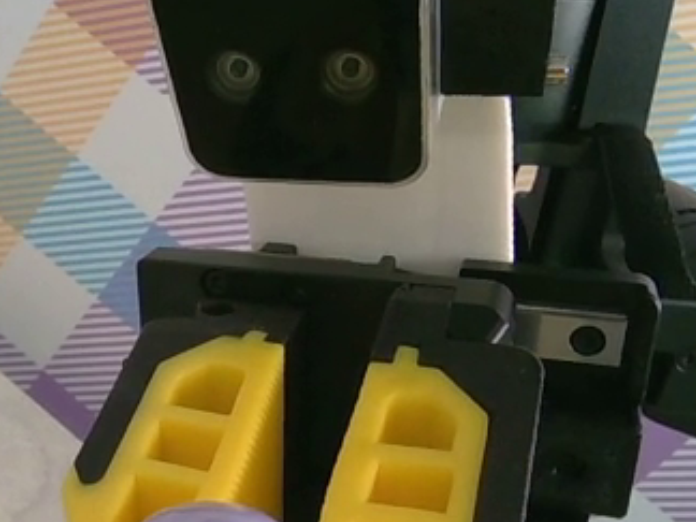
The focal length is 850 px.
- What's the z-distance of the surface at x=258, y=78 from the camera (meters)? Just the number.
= 0.136
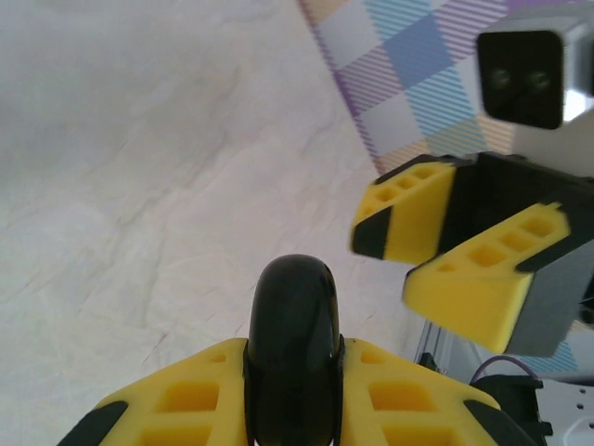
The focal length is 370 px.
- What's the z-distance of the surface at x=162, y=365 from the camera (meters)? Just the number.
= 0.242
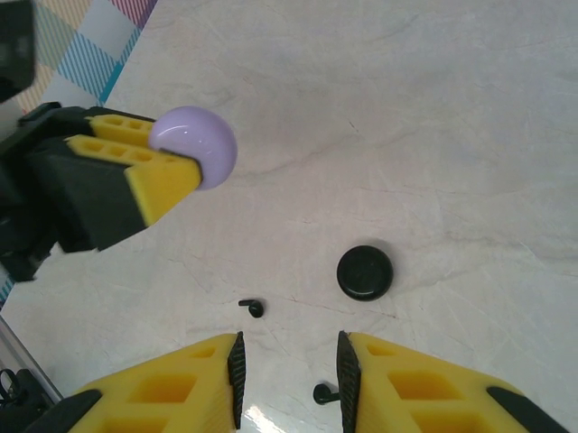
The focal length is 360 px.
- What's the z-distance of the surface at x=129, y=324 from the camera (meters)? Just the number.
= 0.451
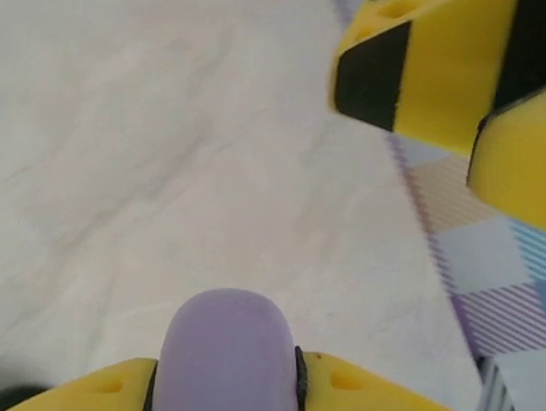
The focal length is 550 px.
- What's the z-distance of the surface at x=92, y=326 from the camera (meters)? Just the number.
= 0.249
